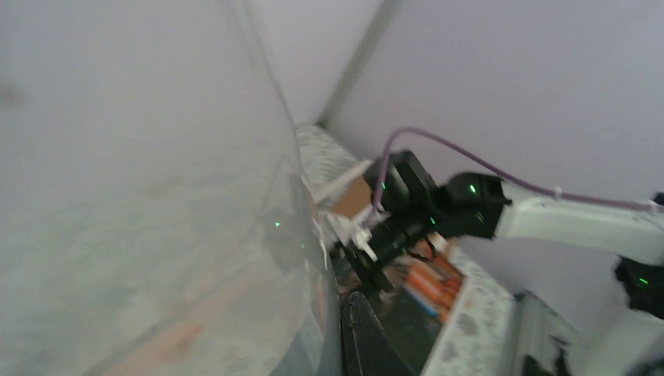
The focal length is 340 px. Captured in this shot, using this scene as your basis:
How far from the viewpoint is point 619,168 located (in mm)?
693

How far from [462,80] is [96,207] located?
76.0 centimetres

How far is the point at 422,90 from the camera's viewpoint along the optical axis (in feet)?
2.77

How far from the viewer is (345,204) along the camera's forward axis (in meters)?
0.79

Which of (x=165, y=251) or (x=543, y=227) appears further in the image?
(x=165, y=251)

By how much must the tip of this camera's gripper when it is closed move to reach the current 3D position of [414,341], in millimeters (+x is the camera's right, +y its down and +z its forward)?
(145, 244, 514)

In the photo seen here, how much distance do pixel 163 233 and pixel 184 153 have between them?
0.12m

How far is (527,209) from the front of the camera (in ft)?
1.30

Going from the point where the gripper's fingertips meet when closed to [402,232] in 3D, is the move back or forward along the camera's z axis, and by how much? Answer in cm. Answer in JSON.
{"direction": "forward", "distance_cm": 35.0}

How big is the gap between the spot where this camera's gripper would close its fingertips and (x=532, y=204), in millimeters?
380

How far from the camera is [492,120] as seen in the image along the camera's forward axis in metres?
0.79

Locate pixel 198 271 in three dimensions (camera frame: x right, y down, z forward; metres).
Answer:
(-0.203, 0.127, 0.509)

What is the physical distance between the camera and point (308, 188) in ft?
2.43

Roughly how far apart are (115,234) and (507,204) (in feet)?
1.71

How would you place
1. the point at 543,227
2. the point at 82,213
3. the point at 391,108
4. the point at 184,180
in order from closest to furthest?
1. the point at 543,227
2. the point at 82,213
3. the point at 184,180
4. the point at 391,108

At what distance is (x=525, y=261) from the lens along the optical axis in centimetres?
86.5

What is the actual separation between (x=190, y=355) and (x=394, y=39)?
0.78 m

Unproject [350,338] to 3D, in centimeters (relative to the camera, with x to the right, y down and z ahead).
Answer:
(0.3, 3.1, 6.9)

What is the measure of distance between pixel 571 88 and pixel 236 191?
0.70 meters

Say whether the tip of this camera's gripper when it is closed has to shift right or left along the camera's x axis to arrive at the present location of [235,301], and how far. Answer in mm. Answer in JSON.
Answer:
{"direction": "left", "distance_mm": 150}

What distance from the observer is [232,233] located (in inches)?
21.95

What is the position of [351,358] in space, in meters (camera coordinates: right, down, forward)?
(0.003, 0.032, 0.063)

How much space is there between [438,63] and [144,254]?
0.72 m

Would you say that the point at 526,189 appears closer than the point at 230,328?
Yes

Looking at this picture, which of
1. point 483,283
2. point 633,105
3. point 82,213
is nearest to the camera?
point 82,213

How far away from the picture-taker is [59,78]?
0.39m

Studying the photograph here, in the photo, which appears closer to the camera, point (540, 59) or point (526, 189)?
point (526, 189)
